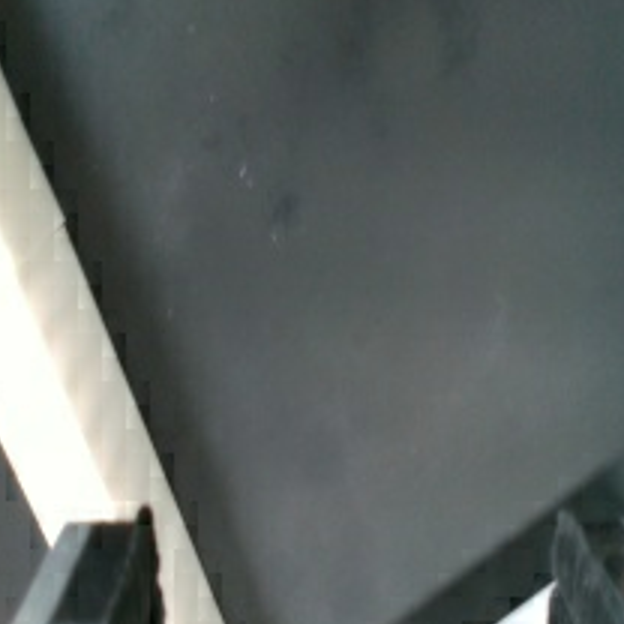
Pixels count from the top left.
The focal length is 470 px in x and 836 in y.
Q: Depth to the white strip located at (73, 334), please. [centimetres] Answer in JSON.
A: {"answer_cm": 14.4}
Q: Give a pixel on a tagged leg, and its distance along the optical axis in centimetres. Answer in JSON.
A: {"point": null, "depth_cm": null}
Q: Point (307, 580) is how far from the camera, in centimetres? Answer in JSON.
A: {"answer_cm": 18.2}
